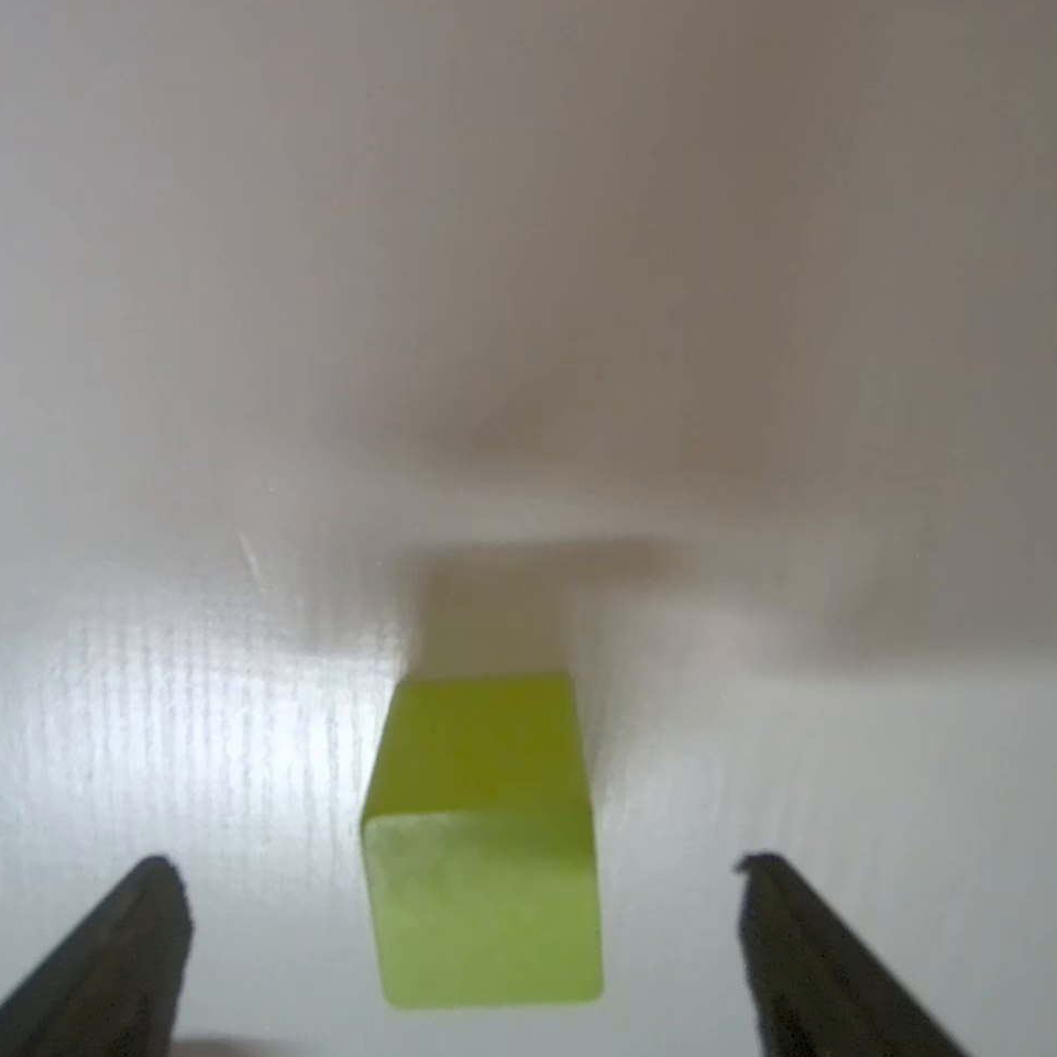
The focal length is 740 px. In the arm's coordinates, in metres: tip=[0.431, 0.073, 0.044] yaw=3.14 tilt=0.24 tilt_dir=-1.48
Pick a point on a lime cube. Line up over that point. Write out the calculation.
Lime cube: at (484, 841)
Spot straight below the gripper: (457, 890)
Error right in the picture ~ 0.004 m
Error up in the picture ~ 0.007 m
Picture right, in the arm's axes = (cos(yaw), sin(yaw)) = (cos(3.14), sin(3.14)) = (-1.000, 0.002)
Picture up, in the arm's axes = (-sin(yaw), cos(yaw)) = (-0.002, -1.000)
Move = error right * picture right + error up * picture up = 0.004 * (-1.000, 0.002) + 0.007 * (-0.002, -1.000) = (-0.004, -0.007) m
New position = tip + move = (0.431, 0.073) + (-0.004, -0.007) = (0.427, 0.066) m
Length of the move = sqrt((-0.004)**2 + (-0.007)**2) = 0.008 m
Lined up before moving (within 0.02 m)? 0.008 < 0.02, so yes
